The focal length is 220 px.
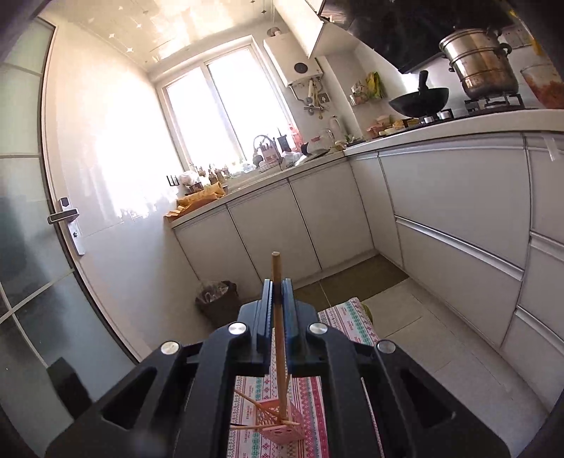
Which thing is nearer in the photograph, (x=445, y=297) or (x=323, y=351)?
(x=323, y=351)

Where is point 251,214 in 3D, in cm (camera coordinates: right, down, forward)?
(-15.9, -11.3, 130.7)

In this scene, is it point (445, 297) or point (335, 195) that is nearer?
point (445, 297)

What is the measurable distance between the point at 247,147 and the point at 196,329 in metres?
1.535

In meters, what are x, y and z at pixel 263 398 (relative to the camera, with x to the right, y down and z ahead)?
(-0.036, 0.417, 0.430)

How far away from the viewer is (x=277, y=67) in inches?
57.22

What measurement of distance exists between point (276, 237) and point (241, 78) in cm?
157.6

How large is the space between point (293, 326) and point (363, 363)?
0.101 feet

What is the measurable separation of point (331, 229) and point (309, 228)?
149 millimetres

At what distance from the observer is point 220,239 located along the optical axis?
1337 millimetres

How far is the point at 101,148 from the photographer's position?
718 mm

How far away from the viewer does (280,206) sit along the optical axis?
130.3cm

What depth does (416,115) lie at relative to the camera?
0.725m

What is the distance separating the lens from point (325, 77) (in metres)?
1.435

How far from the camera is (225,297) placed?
1.178 m

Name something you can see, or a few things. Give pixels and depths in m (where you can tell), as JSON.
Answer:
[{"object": "pink basket", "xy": [282, 429]}, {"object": "wooden chopstick", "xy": [278, 338]}, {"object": "striped tablecloth", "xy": [348, 319], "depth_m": 0.599}]

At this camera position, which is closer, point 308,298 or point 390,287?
point 390,287

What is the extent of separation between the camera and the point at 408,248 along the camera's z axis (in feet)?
3.051
